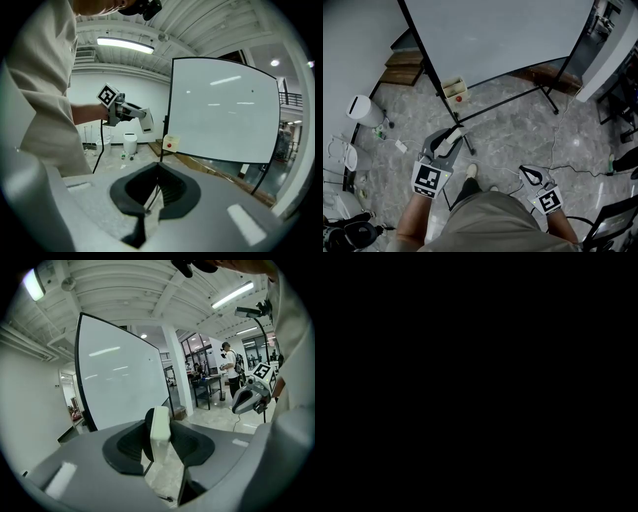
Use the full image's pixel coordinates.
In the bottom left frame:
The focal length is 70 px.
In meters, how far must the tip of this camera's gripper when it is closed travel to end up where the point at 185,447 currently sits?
0.056

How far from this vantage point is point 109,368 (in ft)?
1.368

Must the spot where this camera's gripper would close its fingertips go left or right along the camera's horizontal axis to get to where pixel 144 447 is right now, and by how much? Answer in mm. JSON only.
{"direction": "left", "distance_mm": 24}

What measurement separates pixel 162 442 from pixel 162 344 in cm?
577.0

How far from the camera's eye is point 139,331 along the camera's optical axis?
3.819 meters

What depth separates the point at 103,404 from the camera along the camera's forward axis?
34.9cm

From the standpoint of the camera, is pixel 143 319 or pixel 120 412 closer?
pixel 120 412

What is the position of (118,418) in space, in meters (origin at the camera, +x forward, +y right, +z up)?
(0.407, -0.243, -0.210)

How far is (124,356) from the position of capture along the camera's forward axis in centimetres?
55.0

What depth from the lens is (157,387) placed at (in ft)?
3.235

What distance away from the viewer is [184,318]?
185.2cm

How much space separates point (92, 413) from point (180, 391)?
1857 millimetres

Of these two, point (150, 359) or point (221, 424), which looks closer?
point (150, 359)

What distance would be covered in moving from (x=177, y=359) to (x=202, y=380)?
984 millimetres

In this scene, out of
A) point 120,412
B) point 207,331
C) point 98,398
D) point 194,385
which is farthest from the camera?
point 207,331

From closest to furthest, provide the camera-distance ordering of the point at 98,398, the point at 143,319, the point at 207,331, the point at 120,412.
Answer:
1. the point at 98,398
2. the point at 120,412
3. the point at 143,319
4. the point at 207,331

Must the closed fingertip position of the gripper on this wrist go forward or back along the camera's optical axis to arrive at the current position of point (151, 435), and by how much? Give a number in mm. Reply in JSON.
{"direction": "back", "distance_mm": 35}

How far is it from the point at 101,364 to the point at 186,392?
6.010 feet

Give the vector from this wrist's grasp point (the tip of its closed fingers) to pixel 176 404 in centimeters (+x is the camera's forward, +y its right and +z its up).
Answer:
(206.0, 58.4, -55.3)

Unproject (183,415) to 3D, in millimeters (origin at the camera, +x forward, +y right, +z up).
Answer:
(1778, 682, -797)

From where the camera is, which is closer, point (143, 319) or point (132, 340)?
point (132, 340)

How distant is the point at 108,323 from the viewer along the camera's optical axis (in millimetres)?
414

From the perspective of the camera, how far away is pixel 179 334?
5.653 m

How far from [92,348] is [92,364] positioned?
0.320 ft

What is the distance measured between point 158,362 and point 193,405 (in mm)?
1920

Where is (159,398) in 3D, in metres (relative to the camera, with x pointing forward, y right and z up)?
(0.964, 0.030, -0.192)

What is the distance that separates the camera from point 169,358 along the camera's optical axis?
5417mm
